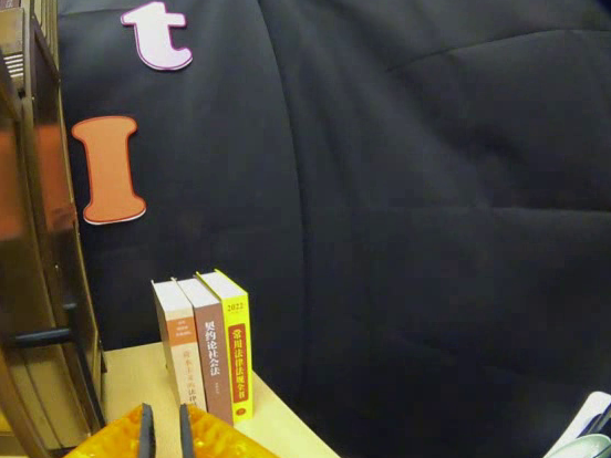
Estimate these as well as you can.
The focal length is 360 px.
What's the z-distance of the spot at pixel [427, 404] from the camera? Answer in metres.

0.81 metres.

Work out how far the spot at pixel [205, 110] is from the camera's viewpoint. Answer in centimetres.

100 centimetres.

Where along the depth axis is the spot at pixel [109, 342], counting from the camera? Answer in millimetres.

875 millimetres.

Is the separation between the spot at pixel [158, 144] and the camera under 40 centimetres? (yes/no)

No.

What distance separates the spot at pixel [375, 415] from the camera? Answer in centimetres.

95 centimetres.

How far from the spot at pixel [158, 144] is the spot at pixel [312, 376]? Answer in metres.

1.03 metres.

